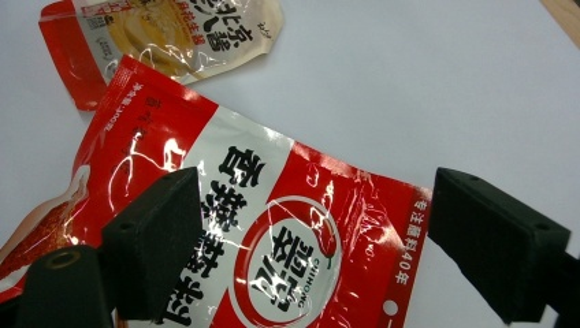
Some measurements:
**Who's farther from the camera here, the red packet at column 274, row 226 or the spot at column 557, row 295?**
I'd go with the red packet at column 274, row 226.

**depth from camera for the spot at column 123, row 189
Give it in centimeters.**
Approximately 16.6 centimeters.

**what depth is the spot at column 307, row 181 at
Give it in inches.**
Roughly 7.9 inches.

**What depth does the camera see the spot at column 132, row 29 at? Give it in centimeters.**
That's 19.5 centimeters.

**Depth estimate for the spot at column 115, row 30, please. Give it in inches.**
That's 7.6 inches.

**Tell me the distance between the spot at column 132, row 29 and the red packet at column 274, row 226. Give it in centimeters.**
About 16.0 centimeters.

